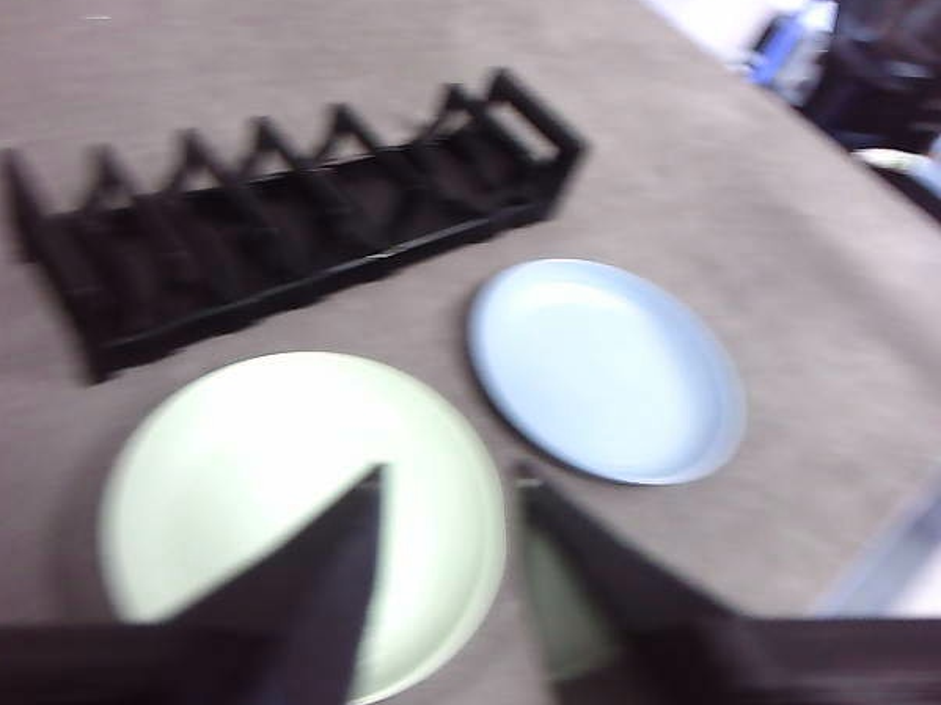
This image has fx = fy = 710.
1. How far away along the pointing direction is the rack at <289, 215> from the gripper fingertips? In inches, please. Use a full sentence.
Only counting the approach direction, the rack at <289, 215> is forward of the fingertip plane by 15.8 inches.
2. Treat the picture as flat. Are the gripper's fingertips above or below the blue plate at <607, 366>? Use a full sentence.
The gripper's fingertips appear below the blue plate at <607, 366> in the picture.
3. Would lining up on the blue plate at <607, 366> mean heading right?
yes
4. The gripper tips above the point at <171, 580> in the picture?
Yes.
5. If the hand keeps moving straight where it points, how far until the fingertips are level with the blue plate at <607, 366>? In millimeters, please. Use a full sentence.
Along the tool axis, the blue plate at <607, 366> sits beyond the tool tip by 377 millimeters.
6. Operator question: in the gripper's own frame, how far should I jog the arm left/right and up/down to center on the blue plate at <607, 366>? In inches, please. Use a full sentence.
To center the blue plate at <607, 366> on the tool axis, the gripper moves 4.6 inches right and 5.2 inches down.
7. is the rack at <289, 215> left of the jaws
yes
